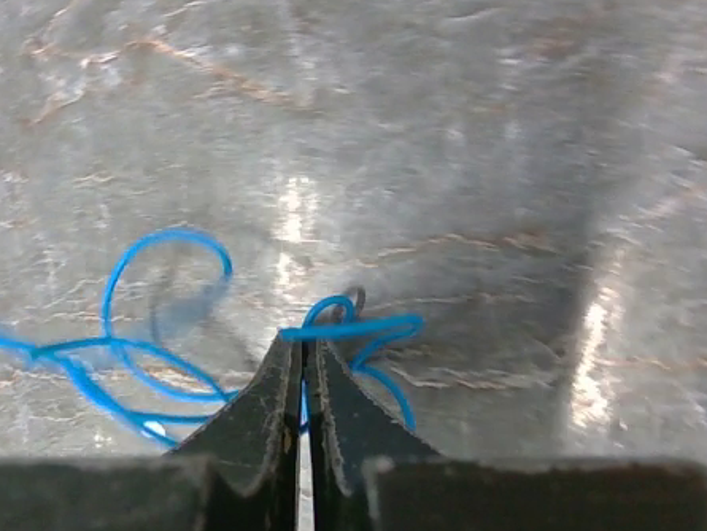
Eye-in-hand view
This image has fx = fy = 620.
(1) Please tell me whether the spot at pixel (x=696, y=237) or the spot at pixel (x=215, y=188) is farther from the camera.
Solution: spot at pixel (x=215, y=188)
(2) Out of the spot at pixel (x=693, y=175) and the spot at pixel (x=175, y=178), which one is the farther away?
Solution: spot at pixel (x=175, y=178)
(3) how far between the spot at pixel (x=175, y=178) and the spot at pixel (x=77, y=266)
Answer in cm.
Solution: 4.0
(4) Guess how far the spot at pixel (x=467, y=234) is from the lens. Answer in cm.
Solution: 14.1
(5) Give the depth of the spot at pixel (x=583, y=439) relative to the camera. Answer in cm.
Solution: 14.0
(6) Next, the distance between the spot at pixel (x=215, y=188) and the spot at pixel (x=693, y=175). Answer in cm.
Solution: 10.7
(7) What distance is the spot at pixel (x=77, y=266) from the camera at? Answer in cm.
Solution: 17.0
